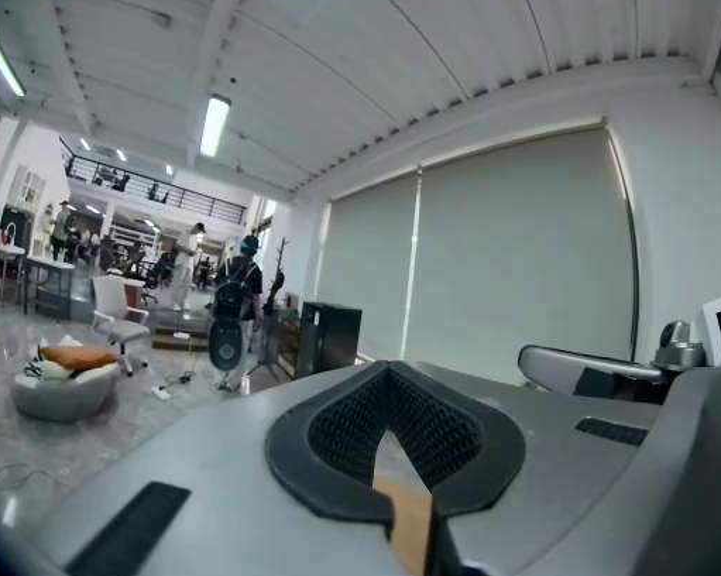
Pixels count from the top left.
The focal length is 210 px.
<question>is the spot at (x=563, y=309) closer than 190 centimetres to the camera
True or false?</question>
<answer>True</answer>
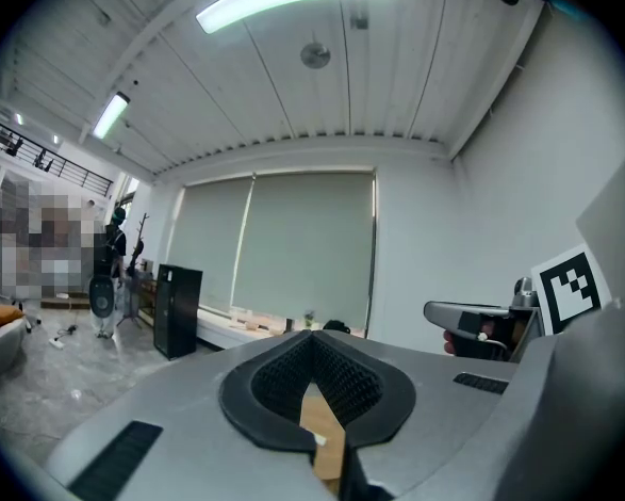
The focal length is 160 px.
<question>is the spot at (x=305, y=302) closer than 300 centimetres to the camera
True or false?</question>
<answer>True</answer>
